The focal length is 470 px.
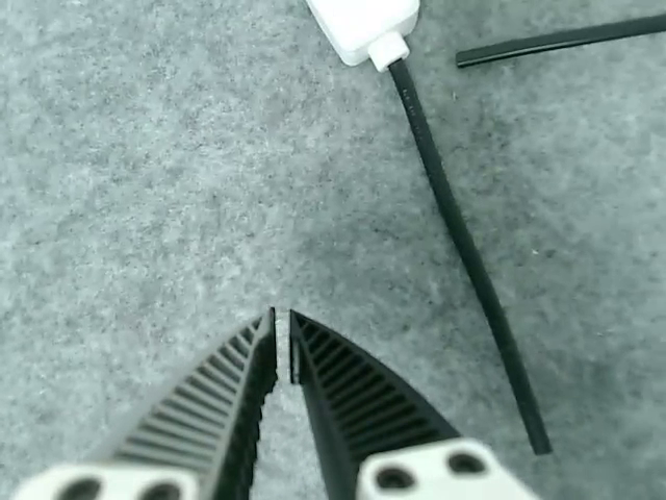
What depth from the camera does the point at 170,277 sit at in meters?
0.160

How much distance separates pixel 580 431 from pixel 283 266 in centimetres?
10.9

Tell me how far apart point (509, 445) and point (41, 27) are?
8.10 inches

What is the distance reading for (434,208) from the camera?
0.150 m

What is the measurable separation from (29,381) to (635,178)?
8.32 inches

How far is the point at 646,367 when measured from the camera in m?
0.148

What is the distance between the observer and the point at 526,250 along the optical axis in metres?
0.149

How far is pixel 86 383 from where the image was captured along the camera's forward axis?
16.6cm

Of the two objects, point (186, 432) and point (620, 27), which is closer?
point (186, 432)

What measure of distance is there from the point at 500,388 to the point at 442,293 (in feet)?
0.116

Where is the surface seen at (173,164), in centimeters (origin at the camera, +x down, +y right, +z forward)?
(-2.7, -5.0, 15.7)

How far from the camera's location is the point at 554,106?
14.5 centimetres

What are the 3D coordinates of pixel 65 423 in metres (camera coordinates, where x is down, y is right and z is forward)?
(0.062, -0.091, 0.168)

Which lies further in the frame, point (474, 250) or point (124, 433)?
point (474, 250)

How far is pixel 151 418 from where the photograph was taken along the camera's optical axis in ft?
0.283

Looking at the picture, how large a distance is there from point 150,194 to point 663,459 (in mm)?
187

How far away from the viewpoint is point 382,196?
0.496ft

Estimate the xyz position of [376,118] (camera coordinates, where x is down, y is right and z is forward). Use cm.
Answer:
(-4.0, 1.7, 14.9)

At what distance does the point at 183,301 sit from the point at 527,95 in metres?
0.128

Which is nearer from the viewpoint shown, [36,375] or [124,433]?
[124,433]

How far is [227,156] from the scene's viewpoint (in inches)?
6.10
